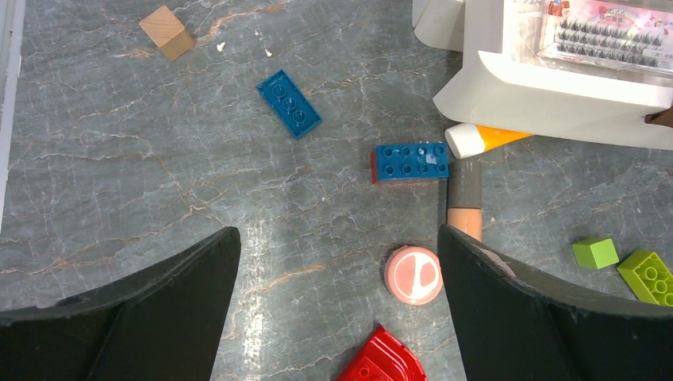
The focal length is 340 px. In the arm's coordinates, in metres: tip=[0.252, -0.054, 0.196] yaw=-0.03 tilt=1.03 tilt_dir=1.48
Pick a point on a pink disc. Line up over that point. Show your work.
Pink disc: at (412, 271)
Where the gripper would land: (322, 238)
Error right in the image ≈ 0.084 m
Error up in the image ≈ -0.031 m
Image right, in the arm's axes = (cos(yaw), sin(yaw)) = (cos(-0.03), sin(-0.03)) = (1.000, -0.030)
Image up, in the arm's axes = (-sin(yaw), cos(yaw)) = (0.030, 1.000)
Move = error right × image right + error up × image up = 0.084 × (1.000, -0.030) + (-0.031) × (0.030, 1.000) = (0.083, -0.034) m
New position = tip + move = (0.252, -0.054) + (0.083, -0.034) = (0.335, -0.088) m
Distance to move = √(0.083² + (-0.034)²) = 0.090 m
Already lined up (within 0.02 m)? 0.090 ≥ 0.02, so no
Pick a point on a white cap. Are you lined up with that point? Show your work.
White cap: at (463, 138)
Where the gripper would land: (322, 238)
Error right in the image ≈ 0.138 m
Error up in the image ≈ 0.095 m
Image right, in the arm's axes = (cos(yaw), sin(yaw)) = (cos(-0.03), sin(-0.03)) = (1.000, -0.030)
Image up, in the arm's axes = (-sin(yaw), cos(yaw)) = (0.030, 1.000)
Move = error right × image right + error up × image up = 0.138 × (1.000, -0.030) + 0.095 × (0.030, 1.000) = (0.141, 0.091) m
New position = tip + move = (0.252, -0.054) + (0.141, 0.091) = (0.393, 0.037) m
Distance to move = √(0.141² + 0.091²) = 0.168 m
Lined up (within 0.02 m)? 0.168 ≥ 0.02, so no
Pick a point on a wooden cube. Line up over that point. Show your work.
Wooden cube: at (162, 25)
Where the gripper would land: (322, 238)
Error right in the image ≈ -0.146 m
Error up in the image ≈ 0.191 m
Image right, in the arm's axes = (cos(yaw), sin(yaw)) = (cos(-0.03), sin(-0.03)) = (1.000, -0.030)
Image up, in the arm's axes = (-sin(yaw), cos(yaw)) = (0.030, 1.000)
Move = error right × image right + error up × image up = -0.146 × (1.000, -0.030) + 0.191 × (0.030, 1.000) = (-0.140, 0.195) m
New position = tip + move = (0.252, -0.054) + (-0.140, 0.195) = (0.112, 0.141) m
Distance to move = √((-0.140)² + 0.195²) = 0.240 m
Already lined up (within 0.02 m)? 0.240 ≥ 0.02, so no
